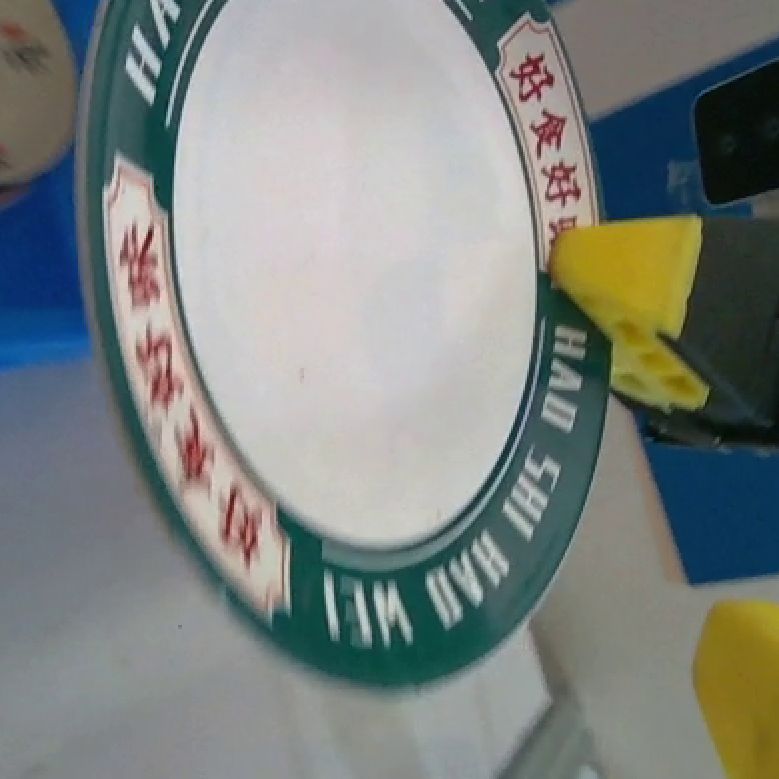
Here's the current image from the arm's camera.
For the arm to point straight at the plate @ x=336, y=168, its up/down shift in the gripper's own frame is 3 cm up.
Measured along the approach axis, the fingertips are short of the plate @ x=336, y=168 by 10 cm.
